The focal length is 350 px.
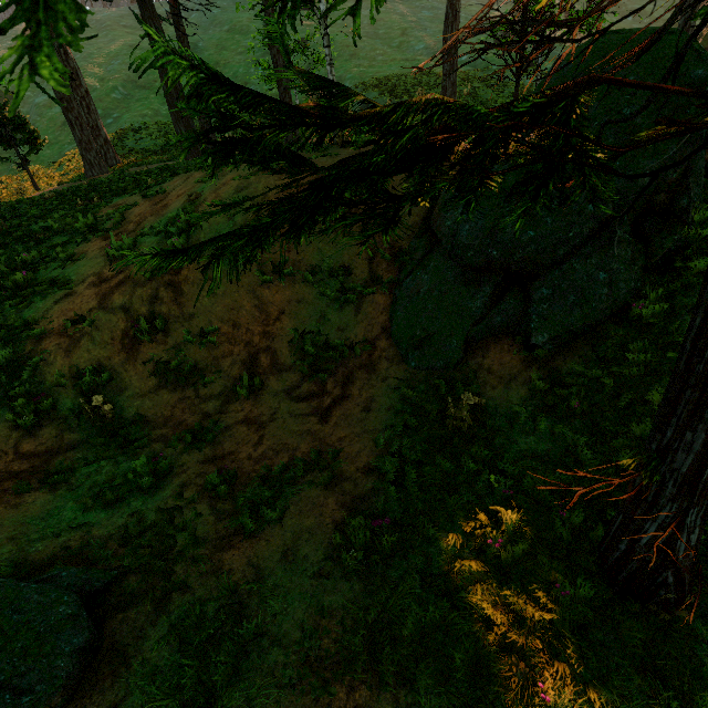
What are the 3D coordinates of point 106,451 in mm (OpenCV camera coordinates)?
(-4248, 1682, 6082)

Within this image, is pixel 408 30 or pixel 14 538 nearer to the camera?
pixel 14 538

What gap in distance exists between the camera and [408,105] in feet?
6.85

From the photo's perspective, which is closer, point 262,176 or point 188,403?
point 188,403

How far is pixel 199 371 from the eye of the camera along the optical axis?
740 centimetres

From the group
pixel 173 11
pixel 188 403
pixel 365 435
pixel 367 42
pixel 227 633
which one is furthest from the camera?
pixel 367 42

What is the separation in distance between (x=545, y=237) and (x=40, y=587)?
301 inches

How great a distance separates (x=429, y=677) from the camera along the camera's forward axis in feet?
9.55

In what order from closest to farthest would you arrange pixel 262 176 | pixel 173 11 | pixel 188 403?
pixel 188 403
pixel 262 176
pixel 173 11

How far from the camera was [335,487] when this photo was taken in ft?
15.9

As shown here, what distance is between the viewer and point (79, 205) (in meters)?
12.8

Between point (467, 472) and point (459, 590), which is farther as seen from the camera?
point (467, 472)

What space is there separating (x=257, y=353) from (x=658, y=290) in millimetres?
6962

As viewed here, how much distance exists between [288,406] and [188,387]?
2.24 m

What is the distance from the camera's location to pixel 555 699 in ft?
8.44

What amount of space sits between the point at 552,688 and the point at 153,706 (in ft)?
10.5

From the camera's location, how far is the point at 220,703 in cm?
285

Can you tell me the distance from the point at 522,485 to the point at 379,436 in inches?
83.3

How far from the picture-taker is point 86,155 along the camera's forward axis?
1852cm

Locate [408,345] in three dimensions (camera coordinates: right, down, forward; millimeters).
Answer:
(1032, -156, 6672)

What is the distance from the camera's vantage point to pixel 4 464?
19.4ft

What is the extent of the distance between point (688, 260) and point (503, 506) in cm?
475

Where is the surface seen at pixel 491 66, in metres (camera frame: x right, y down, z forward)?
(11.63, -24.24, 29.89)
